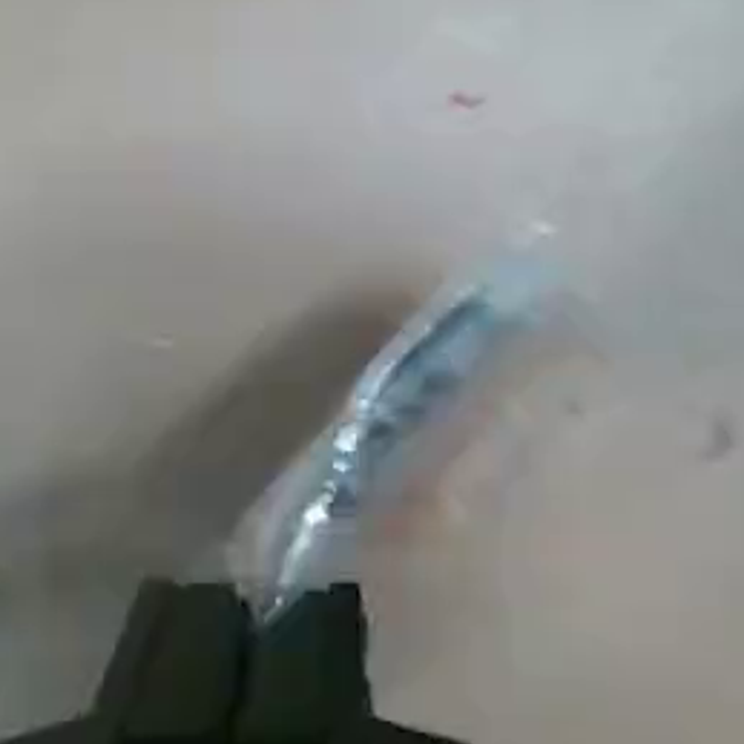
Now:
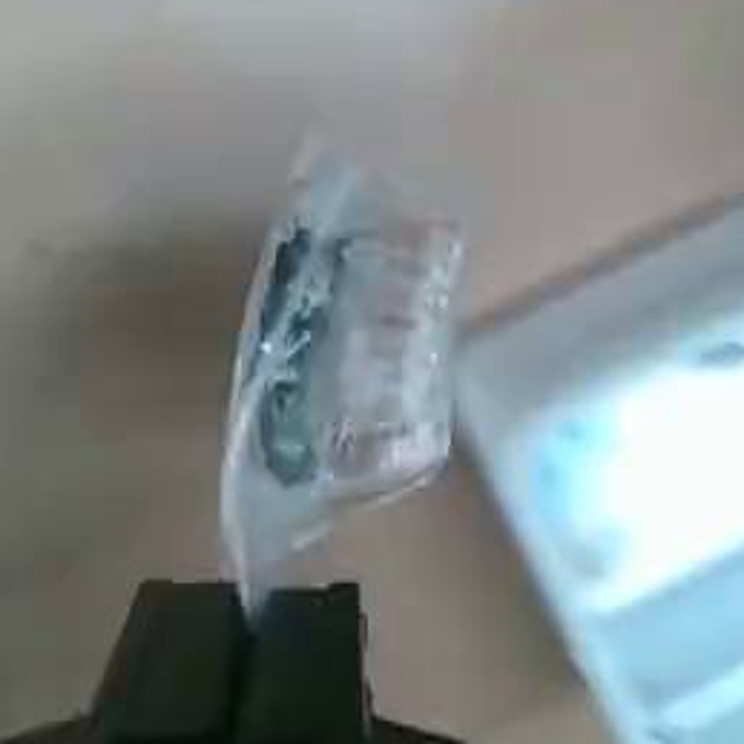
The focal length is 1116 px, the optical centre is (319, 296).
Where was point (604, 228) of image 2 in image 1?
out of view
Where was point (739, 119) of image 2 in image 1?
out of view
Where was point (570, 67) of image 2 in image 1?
out of view
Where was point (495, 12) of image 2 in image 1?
out of view
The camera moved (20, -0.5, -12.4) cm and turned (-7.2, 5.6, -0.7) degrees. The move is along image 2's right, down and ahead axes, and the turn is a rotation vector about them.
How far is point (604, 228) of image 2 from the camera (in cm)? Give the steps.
Same point in image 1: out of view, so can't triangulate
Estimated depth ≈ 41.8 cm
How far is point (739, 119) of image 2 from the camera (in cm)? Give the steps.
Same point in image 1: out of view, so can't triangulate
Estimated depth ≈ 41.4 cm
